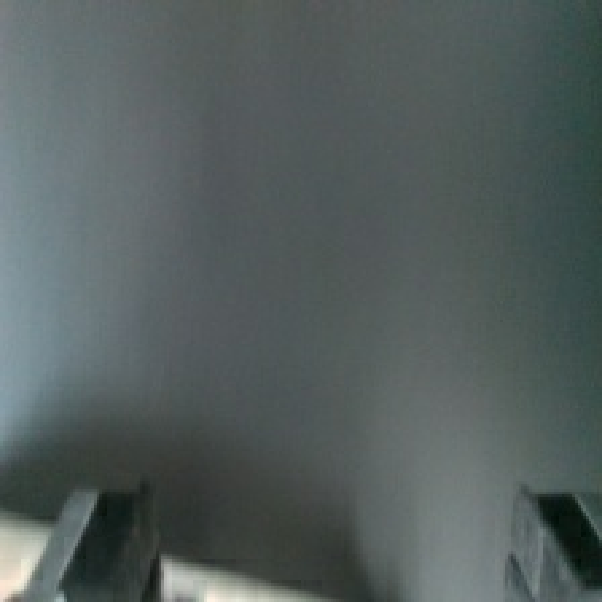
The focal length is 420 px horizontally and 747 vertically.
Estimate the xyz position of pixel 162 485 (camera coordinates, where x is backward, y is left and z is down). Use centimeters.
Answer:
(-14.7, 4.9, 3.7)

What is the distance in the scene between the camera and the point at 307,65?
128 millimetres

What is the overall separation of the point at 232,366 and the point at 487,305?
8.7 cm

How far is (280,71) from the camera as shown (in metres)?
0.128

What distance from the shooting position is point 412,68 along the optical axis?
12.9 centimetres

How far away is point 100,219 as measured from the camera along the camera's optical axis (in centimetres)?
13.3

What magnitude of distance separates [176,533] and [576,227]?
0.149 metres

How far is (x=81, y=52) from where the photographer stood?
0.124 metres

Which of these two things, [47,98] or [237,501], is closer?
[47,98]

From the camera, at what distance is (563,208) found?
0.458ft

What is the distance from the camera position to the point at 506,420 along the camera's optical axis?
15.2cm

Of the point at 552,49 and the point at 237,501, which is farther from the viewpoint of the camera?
the point at 237,501

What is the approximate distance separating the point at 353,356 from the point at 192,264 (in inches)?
2.21

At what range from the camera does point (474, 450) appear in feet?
0.504

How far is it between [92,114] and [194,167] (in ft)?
0.101

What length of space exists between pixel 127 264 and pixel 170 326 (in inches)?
0.67

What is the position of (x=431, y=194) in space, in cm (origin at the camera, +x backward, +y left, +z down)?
(-13.7, -4.0, -1.8)

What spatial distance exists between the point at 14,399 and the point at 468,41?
158 millimetres

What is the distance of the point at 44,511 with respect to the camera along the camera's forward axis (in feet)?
0.481

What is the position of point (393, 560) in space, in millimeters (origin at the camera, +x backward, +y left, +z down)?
(-159, -33, 56)
